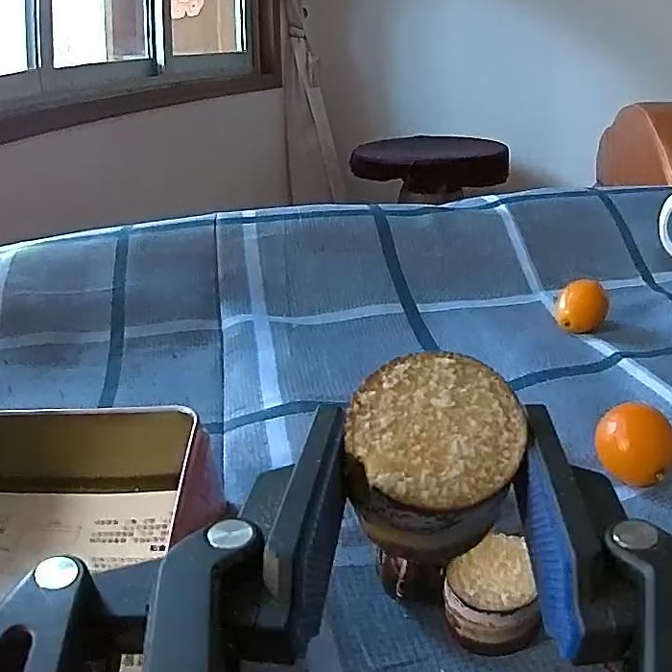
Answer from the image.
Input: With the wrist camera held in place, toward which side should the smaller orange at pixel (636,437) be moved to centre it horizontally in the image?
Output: Left
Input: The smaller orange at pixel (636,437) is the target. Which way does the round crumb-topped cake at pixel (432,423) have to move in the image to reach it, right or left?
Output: Right
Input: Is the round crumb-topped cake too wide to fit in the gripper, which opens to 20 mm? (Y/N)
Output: Y
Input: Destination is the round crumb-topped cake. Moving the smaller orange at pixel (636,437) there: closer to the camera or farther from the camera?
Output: Closer
